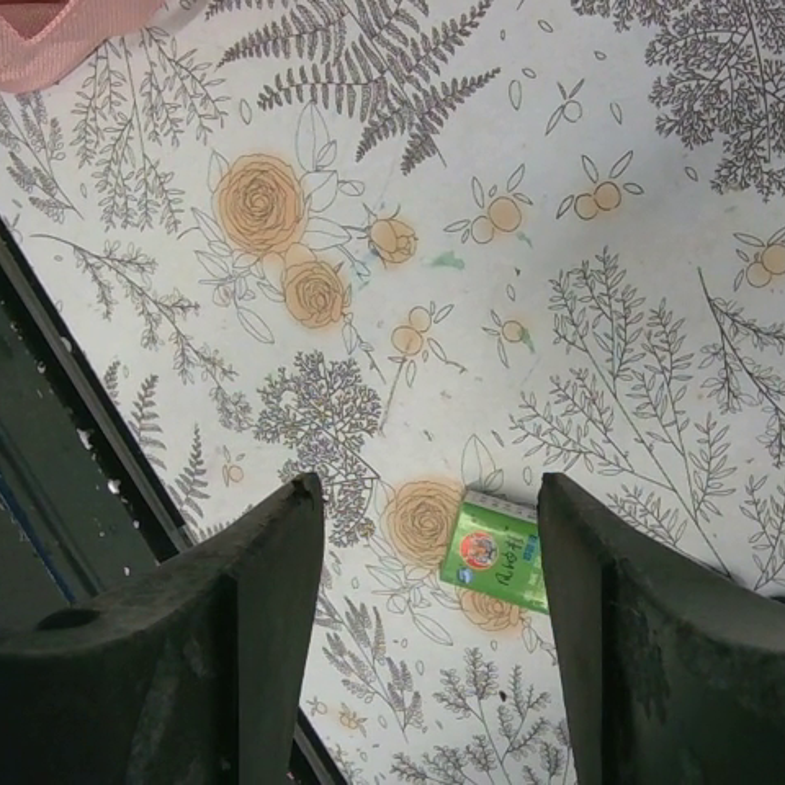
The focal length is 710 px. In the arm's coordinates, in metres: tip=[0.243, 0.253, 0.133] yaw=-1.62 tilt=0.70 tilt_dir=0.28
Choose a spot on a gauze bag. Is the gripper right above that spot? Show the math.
Gauze bag: pixel (5, 44)
Where the gripper would land: (523, 376)
Gap right in the image: about -0.172 m
Gap up in the image: about 0.118 m
Image right, in the arm's axes = (cos(yaw), sin(yaw)) = (cos(-1.62), sin(-1.62)) = (-0.049, -0.999)
Image up, in the arm's axes = (-sin(yaw), cos(yaw)) = (0.999, -0.049)
Move = gap right * image right + gap up * image up = -0.172 * (-0.049, -0.999) + 0.118 * (0.999, -0.049) = (0.126, 0.166) m
Target = tip + move = (0.243, 0.253) + (0.126, 0.166) = (0.369, 0.419) m
Length of the move = sqrt(0.126^2 + 0.166^2) = 0.208 m
Lined up (within 0.02 m)? 0.208 >= 0.02, so no
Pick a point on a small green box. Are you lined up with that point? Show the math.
Small green box: pixel (491, 565)
Where the gripper would land: (523, 376)
Gap right in the image: about -0.007 m
Gap up in the image: about -0.071 m
Image right, in the arm's axes = (cos(yaw), sin(yaw)) = (cos(-1.62), sin(-1.62)) = (-0.049, -0.999)
Image up, in the arm's axes = (-sin(yaw), cos(yaw)) = (0.999, -0.049)
Move = gap right * image right + gap up * image up = -0.007 * (-0.049, -0.999) + (-0.071) * (0.999, -0.049) = (-0.071, 0.010) m
Target = tip + move = (0.243, 0.253) + (-0.071, 0.010) = (0.172, 0.263) m
Length of the move = sqrt((-0.071)^2 + 0.010^2) = 0.072 m
Lined up (within 0.02 m)? 0.072 >= 0.02, so no
